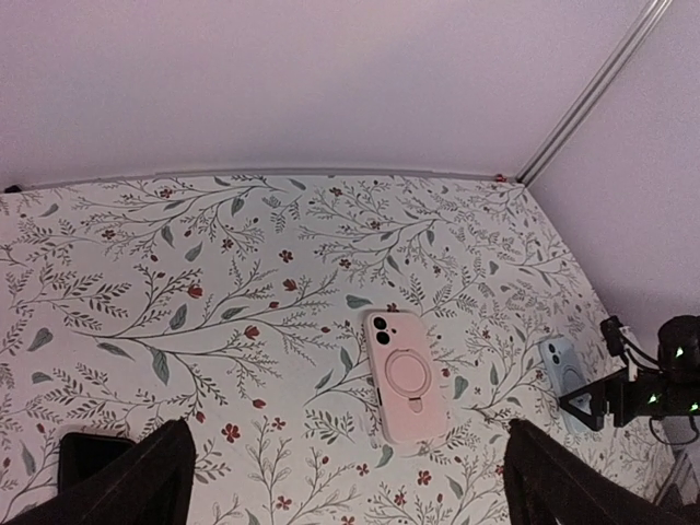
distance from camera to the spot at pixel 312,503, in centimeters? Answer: About 28.5 centimeters
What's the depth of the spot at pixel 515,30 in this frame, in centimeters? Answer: About 45.4 centimeters
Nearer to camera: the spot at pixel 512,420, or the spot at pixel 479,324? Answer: The spot at pixel 512,420
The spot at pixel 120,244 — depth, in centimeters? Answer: About 36.5 centimeters
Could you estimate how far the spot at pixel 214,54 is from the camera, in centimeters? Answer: About 35.6 centimeters
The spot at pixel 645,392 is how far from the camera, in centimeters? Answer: About 34.2 centimeters
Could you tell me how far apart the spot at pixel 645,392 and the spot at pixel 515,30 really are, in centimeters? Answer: About 53.8 centimeters
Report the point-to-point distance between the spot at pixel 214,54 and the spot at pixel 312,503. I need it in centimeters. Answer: About 46.8 centimeters
